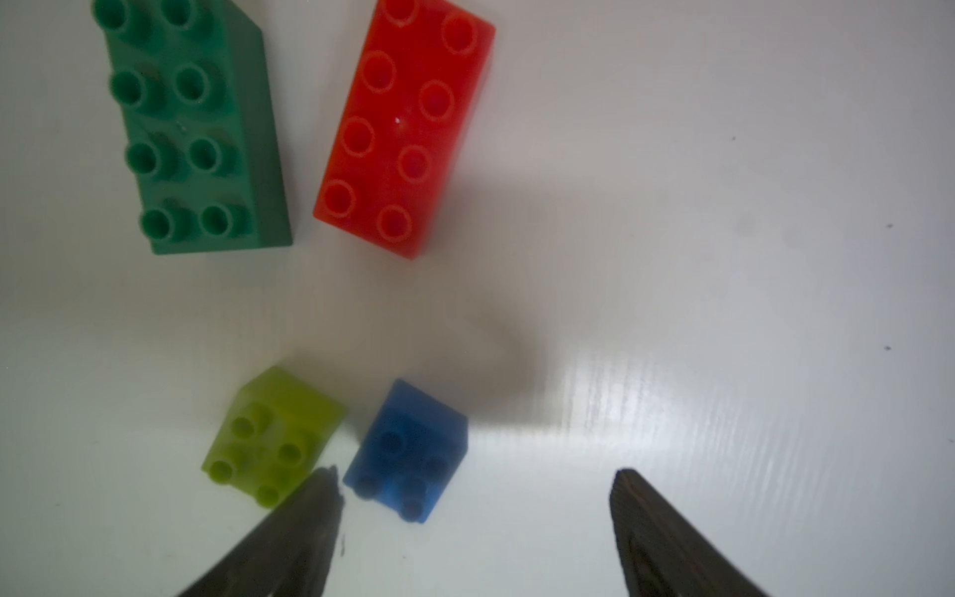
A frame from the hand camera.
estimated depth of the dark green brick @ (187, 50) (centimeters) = 9.1
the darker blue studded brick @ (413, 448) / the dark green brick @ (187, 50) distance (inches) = 4.9
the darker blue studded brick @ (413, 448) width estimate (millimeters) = 30
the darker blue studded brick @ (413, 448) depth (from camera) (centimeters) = 10.7
